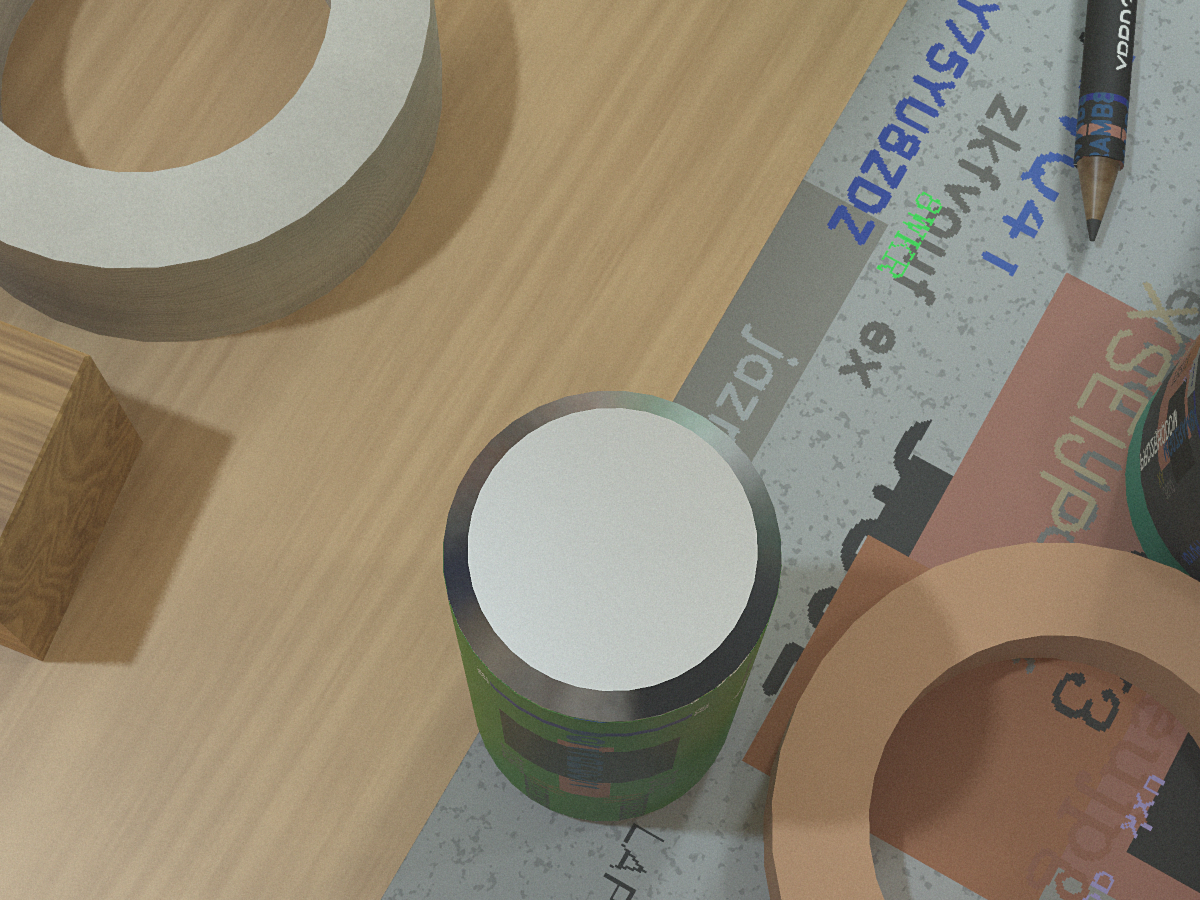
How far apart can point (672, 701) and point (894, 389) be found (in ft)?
0.547

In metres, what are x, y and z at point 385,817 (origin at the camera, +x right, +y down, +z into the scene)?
(-0.043, 0.074, 0.528)

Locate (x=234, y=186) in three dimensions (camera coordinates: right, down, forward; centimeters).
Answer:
(-7.1, -5.1, 51.1)

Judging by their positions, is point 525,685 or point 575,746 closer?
point 525,685

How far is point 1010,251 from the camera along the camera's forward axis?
0.560m

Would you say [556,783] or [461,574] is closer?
[461,574]

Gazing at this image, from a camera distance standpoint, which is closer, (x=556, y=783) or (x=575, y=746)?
(x=575, y=746)

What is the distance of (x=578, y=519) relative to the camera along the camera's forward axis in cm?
40.6

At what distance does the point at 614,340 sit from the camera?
55.4cm

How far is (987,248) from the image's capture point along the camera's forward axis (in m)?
0.561

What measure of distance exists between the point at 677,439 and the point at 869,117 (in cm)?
17.9

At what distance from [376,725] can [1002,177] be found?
0.178 metres

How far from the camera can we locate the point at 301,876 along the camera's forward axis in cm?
52.4

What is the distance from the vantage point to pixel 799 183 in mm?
564

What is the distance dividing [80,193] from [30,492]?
2.54 inches

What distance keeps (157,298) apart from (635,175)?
0.108m

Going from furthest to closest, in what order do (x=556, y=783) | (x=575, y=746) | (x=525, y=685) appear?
(x=556, y=783) → (x=575, y=746) → (x=525, y=685)

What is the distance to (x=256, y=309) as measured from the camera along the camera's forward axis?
1.785 feet

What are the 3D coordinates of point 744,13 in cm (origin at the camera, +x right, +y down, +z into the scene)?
(3.2, -9.6, 57.4)

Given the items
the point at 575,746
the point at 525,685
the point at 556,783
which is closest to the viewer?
the point at 525,685

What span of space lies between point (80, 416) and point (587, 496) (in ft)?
0.432

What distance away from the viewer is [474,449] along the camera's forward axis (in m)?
0.548

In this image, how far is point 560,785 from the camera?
48.2 centimetres
